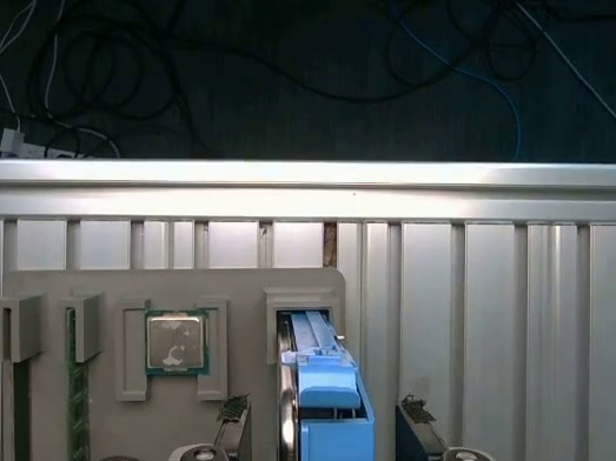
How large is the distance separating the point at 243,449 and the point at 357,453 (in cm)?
3.3

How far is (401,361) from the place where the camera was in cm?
29.0

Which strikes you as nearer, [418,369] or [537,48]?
[418,369]

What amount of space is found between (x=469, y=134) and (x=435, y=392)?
0.972 m

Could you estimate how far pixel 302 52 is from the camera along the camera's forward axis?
3.670 feet

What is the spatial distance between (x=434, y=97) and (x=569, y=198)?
2.980 feet

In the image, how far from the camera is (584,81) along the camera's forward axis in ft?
3.841

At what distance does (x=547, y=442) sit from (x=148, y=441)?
24.5 cm

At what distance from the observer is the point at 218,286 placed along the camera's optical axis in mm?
276

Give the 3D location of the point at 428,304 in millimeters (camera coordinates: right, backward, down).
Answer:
(74, -293, 46)

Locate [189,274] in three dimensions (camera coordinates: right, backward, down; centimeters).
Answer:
(-7.1, -27.6, 2.6)

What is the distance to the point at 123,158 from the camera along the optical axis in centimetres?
109.0

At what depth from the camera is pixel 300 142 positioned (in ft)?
3.666

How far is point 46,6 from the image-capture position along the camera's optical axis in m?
1.088

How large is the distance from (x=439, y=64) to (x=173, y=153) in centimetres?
67.8

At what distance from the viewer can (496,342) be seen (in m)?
0.295

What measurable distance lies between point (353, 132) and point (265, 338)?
2.995ft

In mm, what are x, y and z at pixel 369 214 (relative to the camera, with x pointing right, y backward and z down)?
(37, -291, -10)

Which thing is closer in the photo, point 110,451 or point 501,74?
point 110,451

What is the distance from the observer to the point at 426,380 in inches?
11.48
